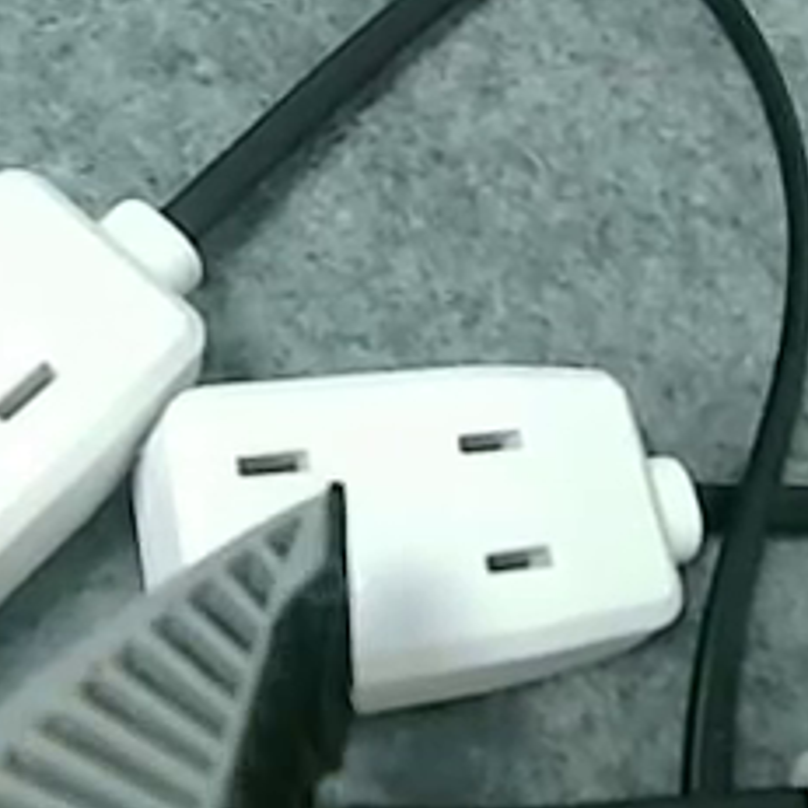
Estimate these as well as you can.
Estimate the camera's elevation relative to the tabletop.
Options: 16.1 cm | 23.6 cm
16.1 cm
